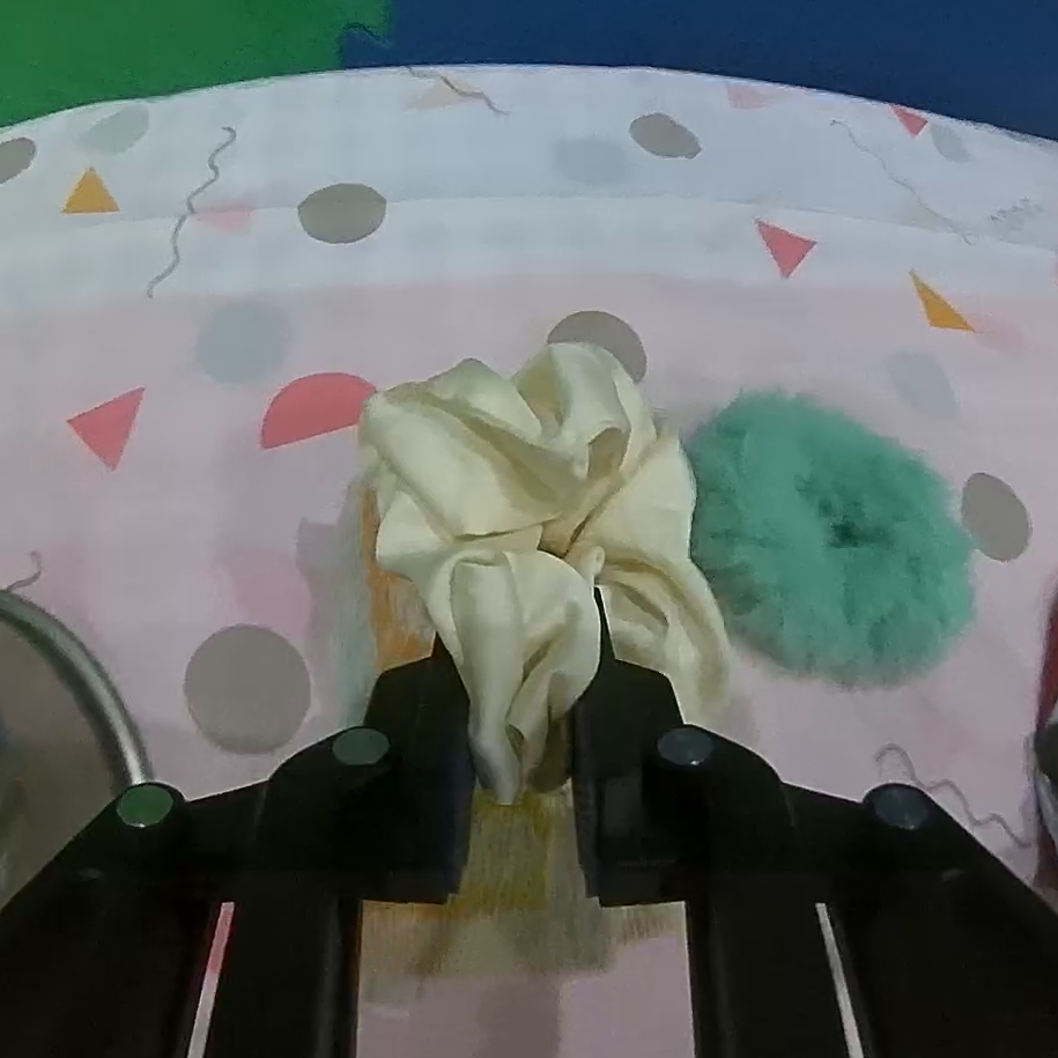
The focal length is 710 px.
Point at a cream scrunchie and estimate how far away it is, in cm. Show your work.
Position in the image: (541, 510)
Edge pixels: (415, 611), (694, 486)
Size in the image = √((694 - 415)² + (611 - 486)²) = 306 px
Physical size ≈ 5.0 cm
Depth = focal length · physical size / size in the image = 710 · 5.0 / 306 = 11.6 cm
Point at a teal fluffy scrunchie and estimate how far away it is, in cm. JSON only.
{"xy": [836, 538], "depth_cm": 16.4}
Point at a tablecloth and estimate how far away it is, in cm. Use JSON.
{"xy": [297, 197], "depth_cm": 24.0}
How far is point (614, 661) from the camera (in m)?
0.10
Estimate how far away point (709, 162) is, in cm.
27.8
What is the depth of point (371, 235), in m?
0.23
